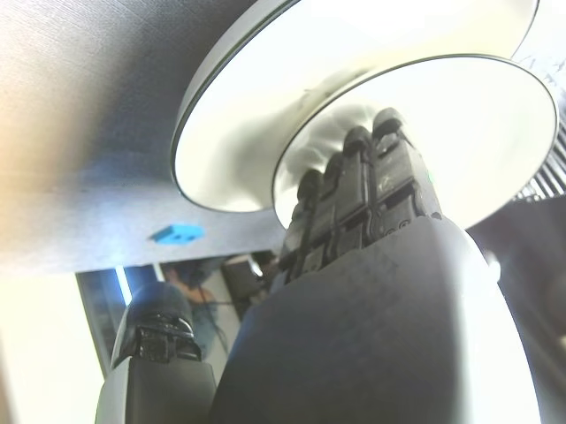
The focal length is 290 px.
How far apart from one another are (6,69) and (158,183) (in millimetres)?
103

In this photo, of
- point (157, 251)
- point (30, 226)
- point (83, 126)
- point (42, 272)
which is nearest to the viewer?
point (83, 126)

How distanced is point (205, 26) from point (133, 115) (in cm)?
5.0

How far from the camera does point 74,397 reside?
0.40 m

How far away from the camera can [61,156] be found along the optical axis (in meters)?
0.13

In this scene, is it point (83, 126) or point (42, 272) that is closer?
point (83, 126)

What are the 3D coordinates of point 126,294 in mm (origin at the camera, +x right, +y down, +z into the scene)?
(-311, 122, 514)

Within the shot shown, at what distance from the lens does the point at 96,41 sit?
0.09 m

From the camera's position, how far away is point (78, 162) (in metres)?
0.14

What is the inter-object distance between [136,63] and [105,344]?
1.610ft

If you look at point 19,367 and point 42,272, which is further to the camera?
point 19,367

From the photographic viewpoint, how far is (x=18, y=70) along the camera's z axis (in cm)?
8.5

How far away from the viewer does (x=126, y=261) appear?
0.30m

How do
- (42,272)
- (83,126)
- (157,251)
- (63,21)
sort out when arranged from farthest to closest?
(157,251), (42,272), (83,126), (63,21)

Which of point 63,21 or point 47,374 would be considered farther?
point 47,374

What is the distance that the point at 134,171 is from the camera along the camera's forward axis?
0.16 meters

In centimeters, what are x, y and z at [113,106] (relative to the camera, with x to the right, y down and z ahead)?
(-7.5, -4.7, 11.5)

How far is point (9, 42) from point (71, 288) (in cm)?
49.2

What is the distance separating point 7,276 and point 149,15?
23.1cm

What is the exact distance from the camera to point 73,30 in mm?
83

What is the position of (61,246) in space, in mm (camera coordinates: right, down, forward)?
(-172, 15, 206)

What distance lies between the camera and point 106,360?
439 mm

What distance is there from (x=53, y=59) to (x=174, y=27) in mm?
38
